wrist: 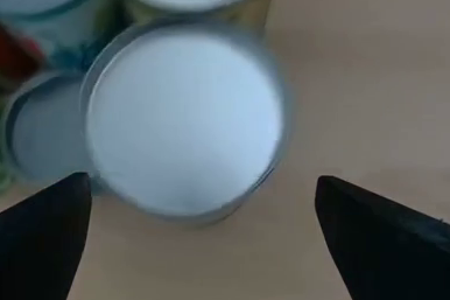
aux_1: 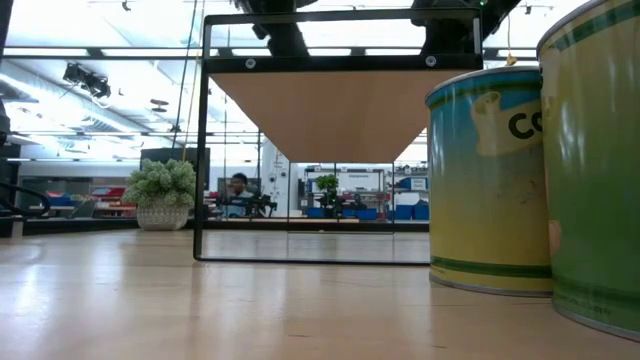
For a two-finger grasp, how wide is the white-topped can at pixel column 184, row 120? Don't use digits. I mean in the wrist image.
sixty-four millimetres
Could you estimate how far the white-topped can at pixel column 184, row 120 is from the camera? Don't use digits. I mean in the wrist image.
one hundred seventeen millimetres
